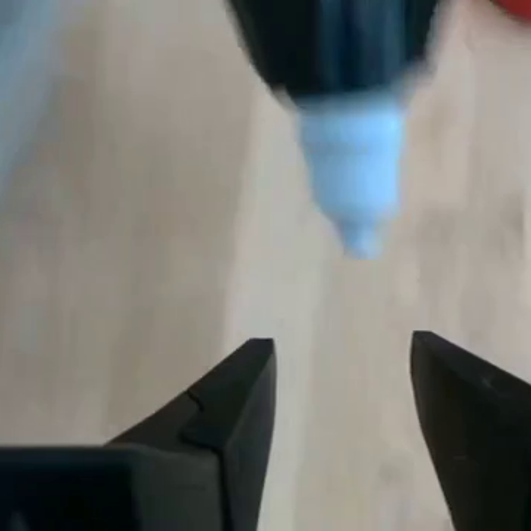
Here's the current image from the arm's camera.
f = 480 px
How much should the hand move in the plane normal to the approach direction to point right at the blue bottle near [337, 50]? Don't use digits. Left one centimetre, up six centimetres.
